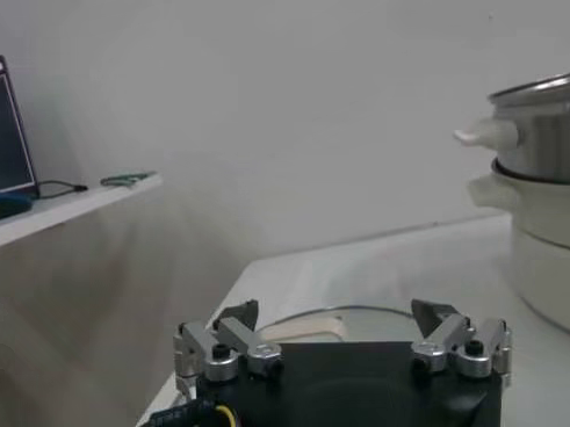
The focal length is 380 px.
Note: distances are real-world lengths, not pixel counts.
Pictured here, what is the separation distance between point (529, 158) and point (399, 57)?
0.386 metres

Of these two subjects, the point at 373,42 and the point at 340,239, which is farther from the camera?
the point at 340,239

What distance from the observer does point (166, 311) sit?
2.878 ft

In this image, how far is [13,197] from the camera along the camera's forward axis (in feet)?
1.601

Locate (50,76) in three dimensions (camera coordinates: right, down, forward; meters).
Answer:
(-0.456, -0.268, 0.781)

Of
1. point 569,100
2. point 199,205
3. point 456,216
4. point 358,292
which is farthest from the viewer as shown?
point 199,205

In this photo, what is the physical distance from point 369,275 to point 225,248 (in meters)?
0.343

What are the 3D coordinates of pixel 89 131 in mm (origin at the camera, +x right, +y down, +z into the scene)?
(-389, -164, 796)

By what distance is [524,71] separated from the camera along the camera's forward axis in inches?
23.43

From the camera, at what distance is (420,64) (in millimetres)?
628

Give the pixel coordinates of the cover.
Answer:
(324,319)

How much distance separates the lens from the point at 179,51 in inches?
28.06

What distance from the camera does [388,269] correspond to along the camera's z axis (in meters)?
0.570

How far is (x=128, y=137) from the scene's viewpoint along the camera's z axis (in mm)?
782

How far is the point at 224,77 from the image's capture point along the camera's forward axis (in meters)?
0.707

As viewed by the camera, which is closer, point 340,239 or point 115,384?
point 340,239

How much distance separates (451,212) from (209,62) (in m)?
0.519

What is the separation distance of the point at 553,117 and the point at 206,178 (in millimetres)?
609
